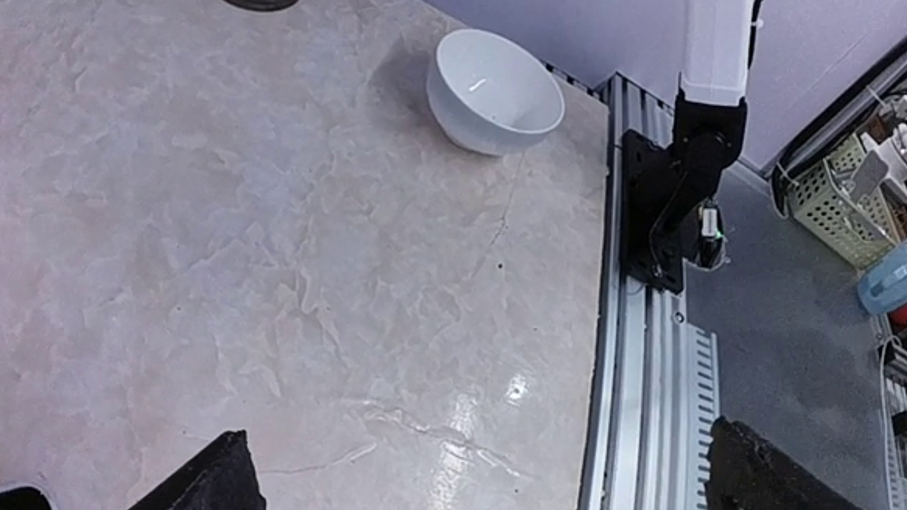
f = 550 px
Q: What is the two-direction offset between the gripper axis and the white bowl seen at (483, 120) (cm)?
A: 0.5 right, 4.2 down
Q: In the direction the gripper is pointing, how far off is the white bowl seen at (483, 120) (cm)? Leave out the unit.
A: 32.0
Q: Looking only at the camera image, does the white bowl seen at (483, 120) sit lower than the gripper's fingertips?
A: no
